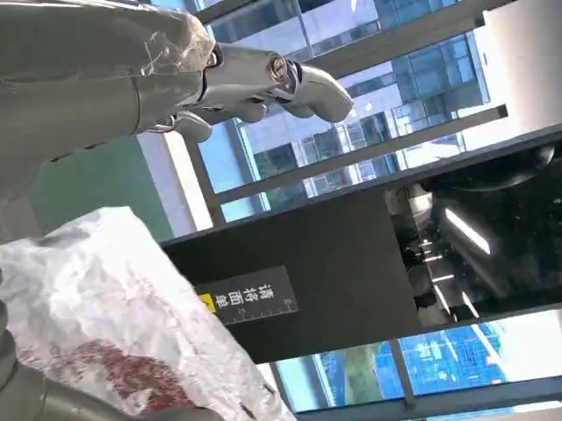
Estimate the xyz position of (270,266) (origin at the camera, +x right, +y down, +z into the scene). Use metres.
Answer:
(-0.011, 0.055, 0.369)

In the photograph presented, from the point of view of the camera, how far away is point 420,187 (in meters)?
0.33

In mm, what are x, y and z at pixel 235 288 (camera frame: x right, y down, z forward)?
(-47, 79, 381)

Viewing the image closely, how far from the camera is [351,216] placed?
0.35m

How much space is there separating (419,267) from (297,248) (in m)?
0.11

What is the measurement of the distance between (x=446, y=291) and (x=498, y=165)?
0.12m

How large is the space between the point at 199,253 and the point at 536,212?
303 millimetres

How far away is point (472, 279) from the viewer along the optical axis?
0.34 meters

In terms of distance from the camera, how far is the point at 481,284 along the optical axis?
338mm

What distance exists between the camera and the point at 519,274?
331 millimetres

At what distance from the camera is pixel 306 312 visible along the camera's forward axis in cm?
37.1

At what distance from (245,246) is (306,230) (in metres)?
0.06

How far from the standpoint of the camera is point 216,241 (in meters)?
0.38

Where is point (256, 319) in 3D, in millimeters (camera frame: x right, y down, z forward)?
(-25, 112, 383)

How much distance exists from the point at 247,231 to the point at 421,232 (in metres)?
0.16

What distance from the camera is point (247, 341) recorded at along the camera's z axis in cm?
38.9

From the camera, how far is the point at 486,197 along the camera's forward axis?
32.4 cm

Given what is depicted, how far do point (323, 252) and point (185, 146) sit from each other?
8.796 ft
